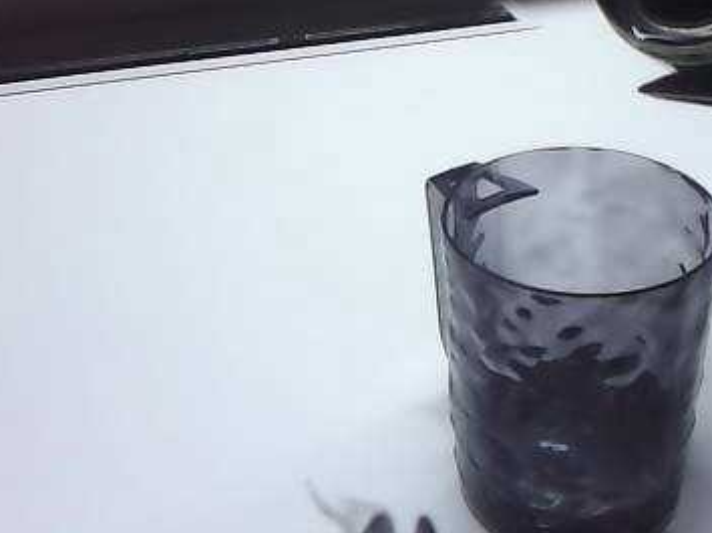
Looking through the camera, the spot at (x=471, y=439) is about 26.7 centimetres away.
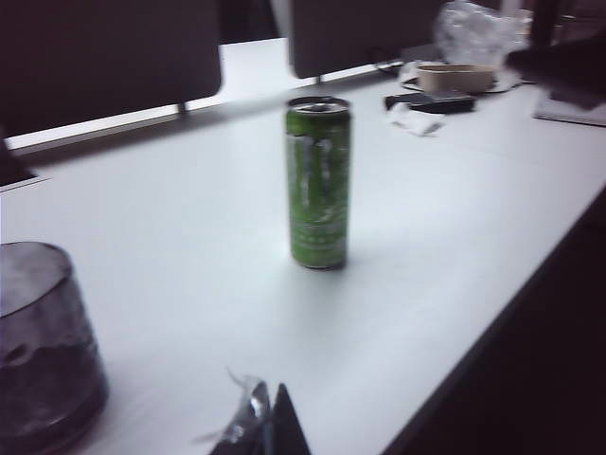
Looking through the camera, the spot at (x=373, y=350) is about 31.2 centimetres away.
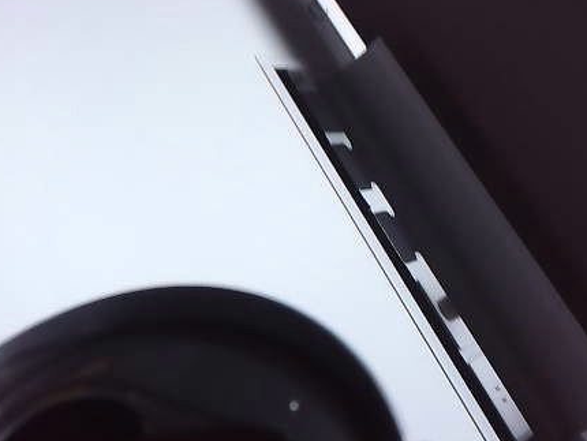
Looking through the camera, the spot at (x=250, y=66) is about 51.0 centimetres away.
